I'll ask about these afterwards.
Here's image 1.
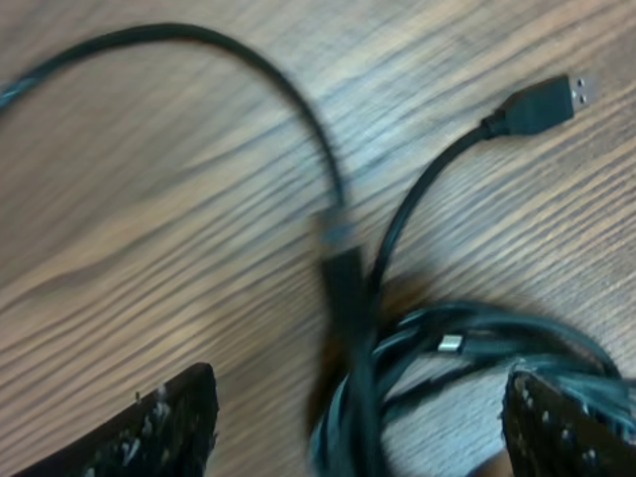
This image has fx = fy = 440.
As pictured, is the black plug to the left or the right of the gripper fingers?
right
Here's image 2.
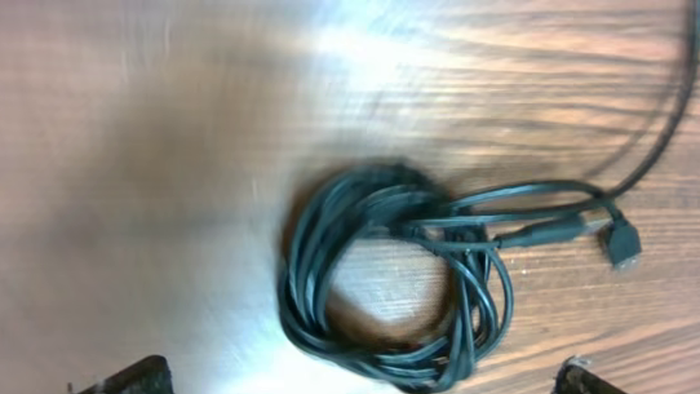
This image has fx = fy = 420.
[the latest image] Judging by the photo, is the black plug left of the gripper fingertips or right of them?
right
